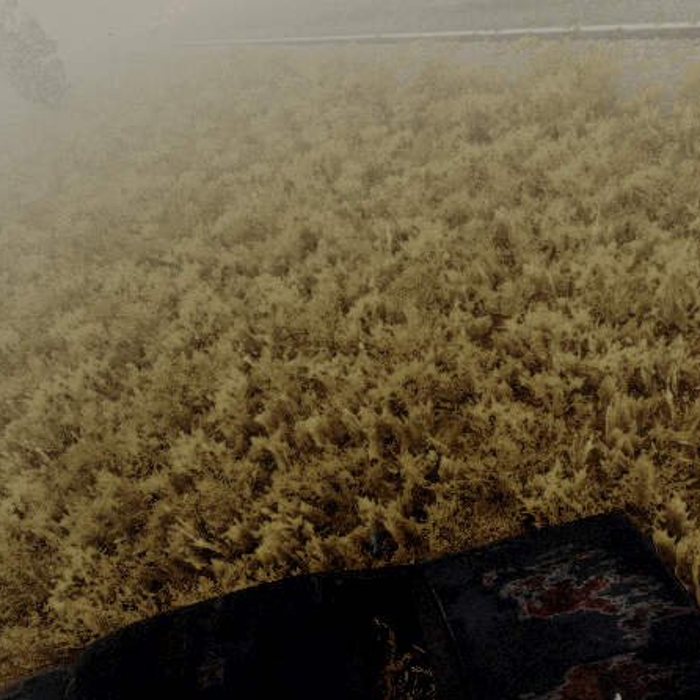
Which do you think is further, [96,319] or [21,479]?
[96,319]

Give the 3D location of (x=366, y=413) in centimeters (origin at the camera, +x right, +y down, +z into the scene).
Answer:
(14, 55, 434)

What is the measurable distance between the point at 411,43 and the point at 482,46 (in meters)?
2.66

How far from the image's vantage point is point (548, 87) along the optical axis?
293 inches

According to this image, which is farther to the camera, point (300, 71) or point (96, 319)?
point (300, 71)

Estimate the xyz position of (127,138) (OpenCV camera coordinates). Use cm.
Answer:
(-677, -643, 1528)

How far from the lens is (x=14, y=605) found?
4528 mm

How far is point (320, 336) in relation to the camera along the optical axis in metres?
5.67

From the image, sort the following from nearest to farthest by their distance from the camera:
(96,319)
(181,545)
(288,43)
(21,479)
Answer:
(181,545) < (21,479) < (96,319) < (288,43)

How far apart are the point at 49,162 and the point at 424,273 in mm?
15652

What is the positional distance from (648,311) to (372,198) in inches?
171

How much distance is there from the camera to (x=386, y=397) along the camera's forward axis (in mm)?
4247

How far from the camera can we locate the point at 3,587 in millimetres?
4570

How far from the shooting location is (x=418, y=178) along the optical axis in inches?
307

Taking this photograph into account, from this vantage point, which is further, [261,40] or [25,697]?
[261,40]

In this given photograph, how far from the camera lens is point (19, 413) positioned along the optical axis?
6.32 metres

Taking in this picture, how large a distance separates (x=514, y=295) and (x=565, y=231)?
904 mm

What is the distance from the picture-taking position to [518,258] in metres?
5.52

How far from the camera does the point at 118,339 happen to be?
6607mm

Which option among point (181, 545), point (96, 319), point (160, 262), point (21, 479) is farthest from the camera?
point (160, 262)

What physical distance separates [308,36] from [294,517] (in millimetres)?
19617

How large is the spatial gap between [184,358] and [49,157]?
14.3 m

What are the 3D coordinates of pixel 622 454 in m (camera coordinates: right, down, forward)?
(1.96, 0.75, 3.62)
